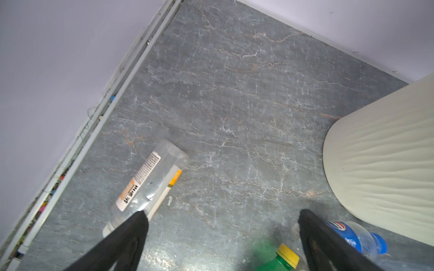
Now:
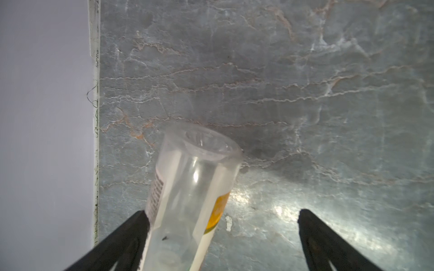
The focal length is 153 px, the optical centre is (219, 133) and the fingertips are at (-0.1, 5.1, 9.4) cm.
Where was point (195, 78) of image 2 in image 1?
[173, 124]
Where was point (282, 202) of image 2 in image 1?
[199, 189]
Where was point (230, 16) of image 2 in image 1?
[194, 108]
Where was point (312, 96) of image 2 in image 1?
[218, 145]
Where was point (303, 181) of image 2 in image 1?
[209, 179]
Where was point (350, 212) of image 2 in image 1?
[225, 195]
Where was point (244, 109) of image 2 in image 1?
[192, 143]
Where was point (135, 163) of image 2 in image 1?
[119, 158]
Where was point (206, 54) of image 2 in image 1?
[181, 117]
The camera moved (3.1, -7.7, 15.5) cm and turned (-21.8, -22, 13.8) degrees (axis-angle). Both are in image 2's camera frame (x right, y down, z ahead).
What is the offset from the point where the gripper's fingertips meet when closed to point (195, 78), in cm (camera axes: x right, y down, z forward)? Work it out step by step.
Same point in image 1: (173, 124)
Lens distortion: small
With the camera's turn undone = (173, 124) rotated by (21.8, 22, -13.8) degrees = (224, 68)
Disparity in x = 224 - 195 = 29 px
Pixels from centre = 224 - 219 = 5 px
Depth = (focal length × move right - pixels from centre × move ahead) / disparity = (153 × 3.1 - 5 × 15.5) / 29 = (474.3 - 77.5) / 29 = 396.8 / 29 = 13.7 cm
Right of the camera ≈ -2.1 cm
Down from the camera ≈ -4.7 cm
From the fingertips = (right, down, depth) - fingertips = (-2.1, -4.7, 13.7) - (-0.1, 5.1, 9.4) = (-2.0, -9.8, 4.3) cm
Between the fingers? no
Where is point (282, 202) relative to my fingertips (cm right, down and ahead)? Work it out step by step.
Same point in image 1: (199, 189)
Lens distortion: small
With the camera's turn undone = (199, 189) rotated by (21.8, 22, -13.8) degrees = (265, 125)
Disparity in y = 125 - 202 = -77 px
Pixels from centre = 125 - 133 = -8 px
Depth = (focal length × move down - pixels from centre × move ahead) / disparity = (153 × (-7.7) - (-8) × 15.5) / (-77) = (-1178.1 - (-124)) / (-77) = -1054.1 / (-77) = 13.7 cm
Right of the camera ≈ 5.7 cm
Down from the camera ≈ 5.8 cm
From the fingertips = (right, down, depth) - fingertips = (5.7, 5.8, 13.7) - (-0.1, 5.1, 9.4) = (5.8, 0.7, 4.3) cm
Between the fingers? no
